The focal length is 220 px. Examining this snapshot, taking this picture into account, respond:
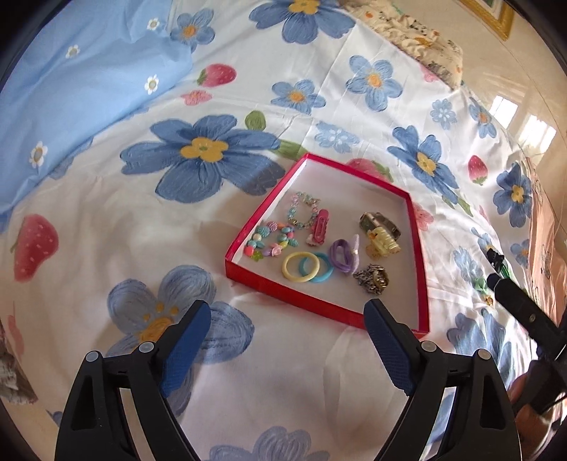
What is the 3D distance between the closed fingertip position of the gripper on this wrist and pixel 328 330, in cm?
6.7

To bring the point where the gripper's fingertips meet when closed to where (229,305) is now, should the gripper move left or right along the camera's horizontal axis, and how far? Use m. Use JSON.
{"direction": "left", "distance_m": 0.044}

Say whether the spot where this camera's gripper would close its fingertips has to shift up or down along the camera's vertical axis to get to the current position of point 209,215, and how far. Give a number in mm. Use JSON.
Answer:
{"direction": "up", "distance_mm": 67}

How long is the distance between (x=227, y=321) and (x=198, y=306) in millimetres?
54

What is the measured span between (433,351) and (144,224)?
26.3 cm

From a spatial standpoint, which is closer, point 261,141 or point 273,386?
point 273,386

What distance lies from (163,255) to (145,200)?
9.7 centimetres

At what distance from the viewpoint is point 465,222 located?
431mm

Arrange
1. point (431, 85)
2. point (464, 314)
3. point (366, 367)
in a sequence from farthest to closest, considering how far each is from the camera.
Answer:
1. point (431, 85)
2. point (464, 314)
3. point (366, 367)

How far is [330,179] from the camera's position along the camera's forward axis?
0.375 m

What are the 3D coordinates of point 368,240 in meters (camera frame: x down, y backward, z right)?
(-0.004, -0.287, 0.111)

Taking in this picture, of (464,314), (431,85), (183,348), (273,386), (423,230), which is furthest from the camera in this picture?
(431,85)

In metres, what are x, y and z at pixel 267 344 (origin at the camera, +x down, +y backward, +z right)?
(0.073, -0.144, -0.014)

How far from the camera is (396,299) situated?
226 millimetres

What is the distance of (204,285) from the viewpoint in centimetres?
17.2

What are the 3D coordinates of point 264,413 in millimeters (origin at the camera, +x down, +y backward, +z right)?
(119, -118, -16)

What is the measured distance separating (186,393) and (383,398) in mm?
153

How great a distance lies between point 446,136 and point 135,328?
870 mm

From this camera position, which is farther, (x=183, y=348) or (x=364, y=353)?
(x=364, y=353)

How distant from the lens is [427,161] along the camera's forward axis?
0.542m

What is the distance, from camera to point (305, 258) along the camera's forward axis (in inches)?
9.44

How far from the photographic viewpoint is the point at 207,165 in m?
0.308

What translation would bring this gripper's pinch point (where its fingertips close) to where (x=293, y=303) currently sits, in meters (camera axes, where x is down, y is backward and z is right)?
(0.019, -0.059, 0.005)

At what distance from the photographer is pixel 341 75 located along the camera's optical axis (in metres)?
0.446

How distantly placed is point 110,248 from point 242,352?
0.176 m

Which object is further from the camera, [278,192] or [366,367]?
[278,192]

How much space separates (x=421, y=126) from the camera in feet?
1.696
